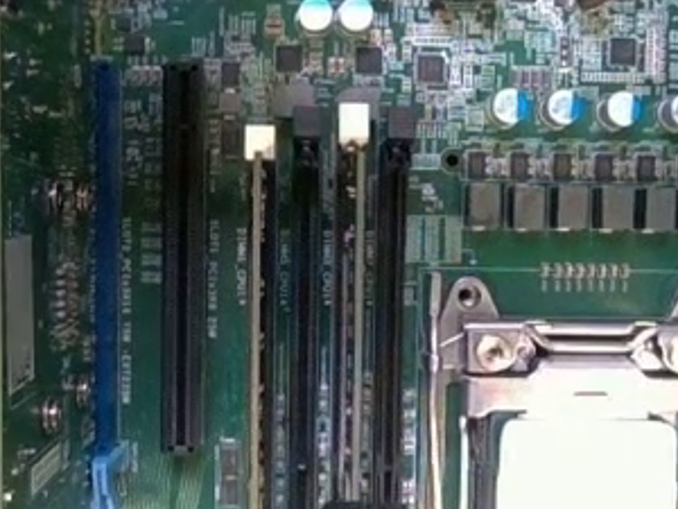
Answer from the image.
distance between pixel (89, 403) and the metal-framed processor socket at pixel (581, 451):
11.4 cm.
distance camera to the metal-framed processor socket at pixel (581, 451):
21.2 cm.
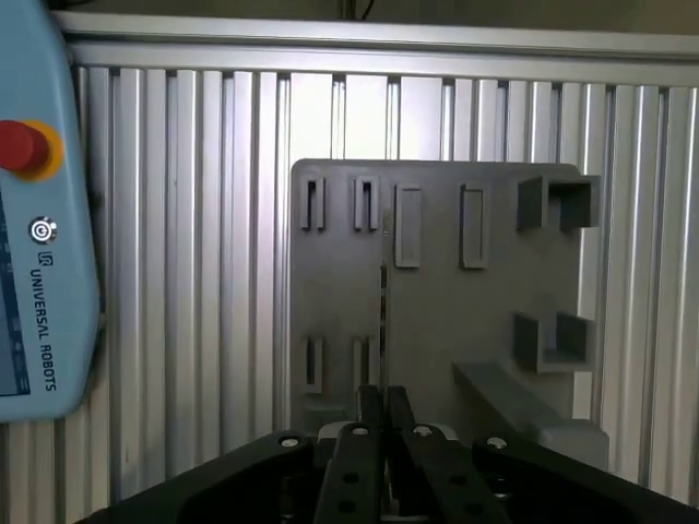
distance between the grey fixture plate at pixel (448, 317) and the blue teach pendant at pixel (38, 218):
27.7 cm.
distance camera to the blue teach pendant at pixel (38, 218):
26.7 cm.
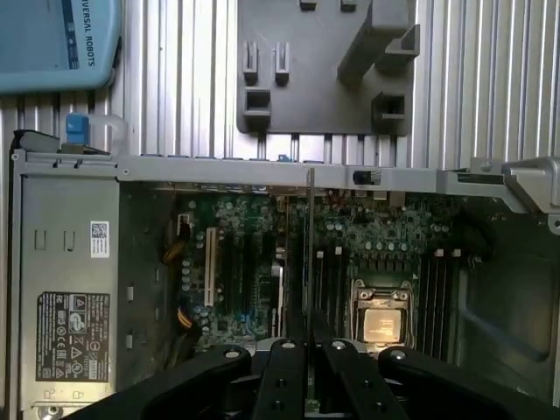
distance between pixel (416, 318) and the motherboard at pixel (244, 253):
21.5 cm.
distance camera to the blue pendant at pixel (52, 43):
36.4 cm.
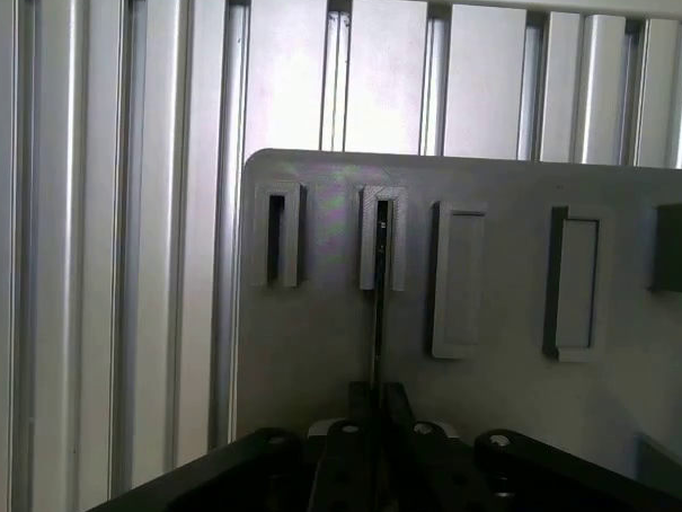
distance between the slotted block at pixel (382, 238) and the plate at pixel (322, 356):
5.3 cm.
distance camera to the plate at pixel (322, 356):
17.1 cm.
